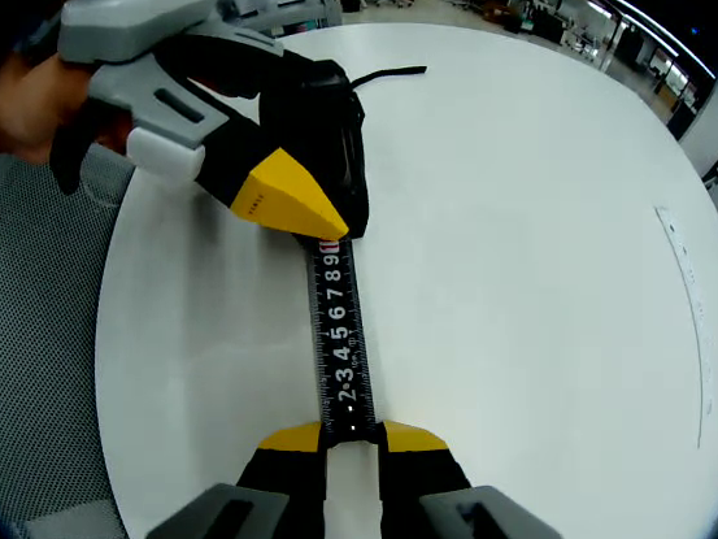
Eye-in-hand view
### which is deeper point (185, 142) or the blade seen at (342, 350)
the blade seen at (342, 350)

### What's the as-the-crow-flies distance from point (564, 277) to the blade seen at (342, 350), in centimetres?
approximately 14.8 centimetres

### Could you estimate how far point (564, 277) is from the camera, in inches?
approximately 5.7 inches

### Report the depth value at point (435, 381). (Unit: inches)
approximately 5.0 inches

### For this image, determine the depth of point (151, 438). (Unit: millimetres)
approximately 114 millimetres

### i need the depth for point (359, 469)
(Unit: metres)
approximately 0.110 metres

